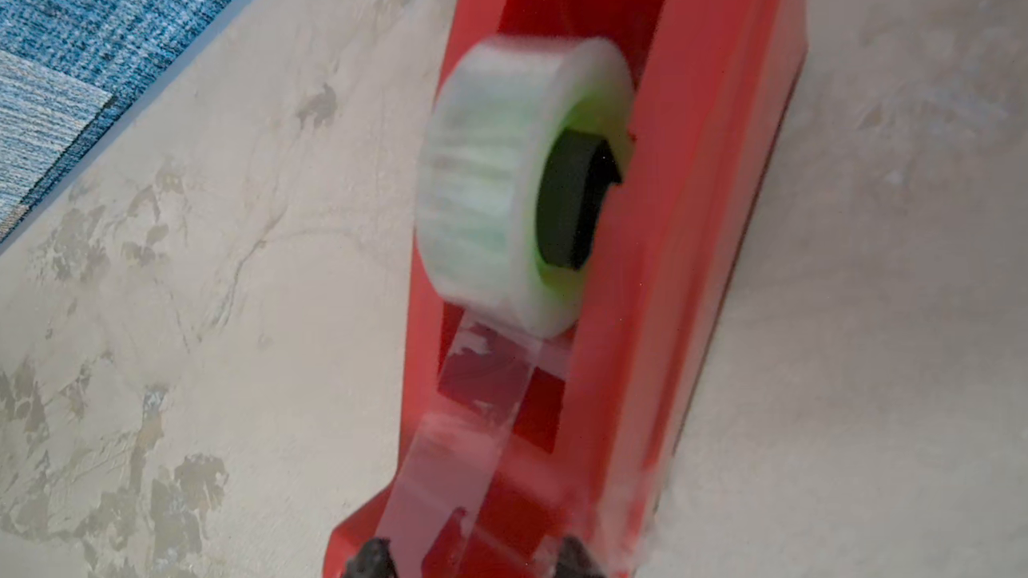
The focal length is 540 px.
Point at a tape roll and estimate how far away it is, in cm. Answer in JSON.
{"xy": [537, 96], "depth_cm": 8.5}
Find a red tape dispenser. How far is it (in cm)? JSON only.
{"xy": [617, 156], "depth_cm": 9.2}
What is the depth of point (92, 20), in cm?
28.3
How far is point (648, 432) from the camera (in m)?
0.113
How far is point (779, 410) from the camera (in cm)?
13.4
